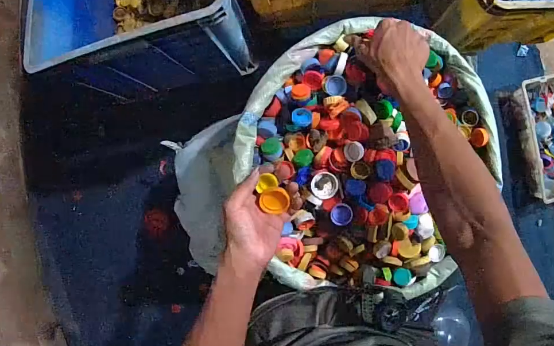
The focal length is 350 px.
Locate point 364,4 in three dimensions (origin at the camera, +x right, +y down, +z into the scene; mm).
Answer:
(206, -388, 734)

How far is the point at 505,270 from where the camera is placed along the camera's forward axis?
0.259 metres

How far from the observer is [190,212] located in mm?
885

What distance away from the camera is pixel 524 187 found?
1206 millimetres

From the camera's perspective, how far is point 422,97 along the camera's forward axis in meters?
0.394

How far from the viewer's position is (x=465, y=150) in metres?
0.348

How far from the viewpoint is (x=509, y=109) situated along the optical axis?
3.879 feet

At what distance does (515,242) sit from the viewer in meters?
0.276

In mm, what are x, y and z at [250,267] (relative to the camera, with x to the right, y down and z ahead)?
(-33, 116, 421)

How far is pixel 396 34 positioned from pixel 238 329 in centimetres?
44.4

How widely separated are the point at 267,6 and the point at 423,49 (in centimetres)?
36.9

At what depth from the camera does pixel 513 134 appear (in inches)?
46.51

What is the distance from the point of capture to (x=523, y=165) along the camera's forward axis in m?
1.193

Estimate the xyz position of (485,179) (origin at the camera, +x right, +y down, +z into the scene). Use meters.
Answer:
(0.218, 0.012, 0.324)
